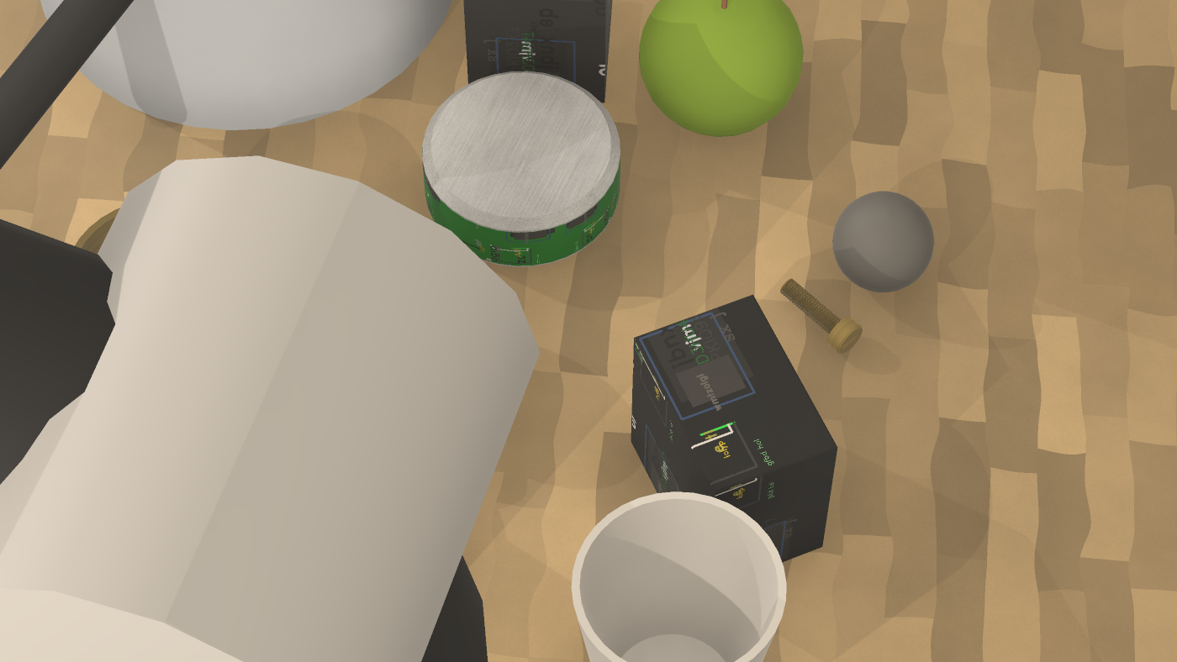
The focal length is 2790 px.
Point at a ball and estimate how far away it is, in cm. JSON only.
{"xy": [883, 241], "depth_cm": 116.1}
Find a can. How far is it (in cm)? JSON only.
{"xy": [522, 167], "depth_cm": 118.6}
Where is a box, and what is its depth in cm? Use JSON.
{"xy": [733, 422], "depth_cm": 106.4}
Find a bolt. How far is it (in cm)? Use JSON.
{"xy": [824, 317], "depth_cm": 117.4}
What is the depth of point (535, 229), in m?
1.173
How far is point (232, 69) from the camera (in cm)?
120.1
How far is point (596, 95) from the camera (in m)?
1.243
